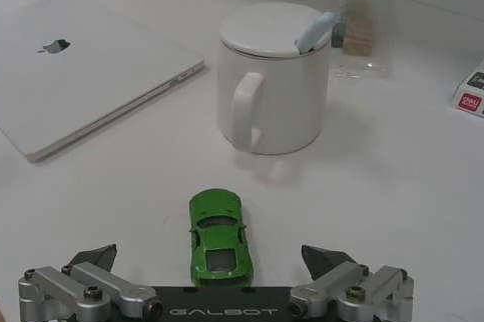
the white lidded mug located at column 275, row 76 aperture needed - 85 millimeters
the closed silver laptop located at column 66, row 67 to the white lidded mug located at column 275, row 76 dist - 255 millimeters
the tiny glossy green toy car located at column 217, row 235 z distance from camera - 248 millimeters
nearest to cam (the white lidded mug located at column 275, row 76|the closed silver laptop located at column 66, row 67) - the white lidded mug
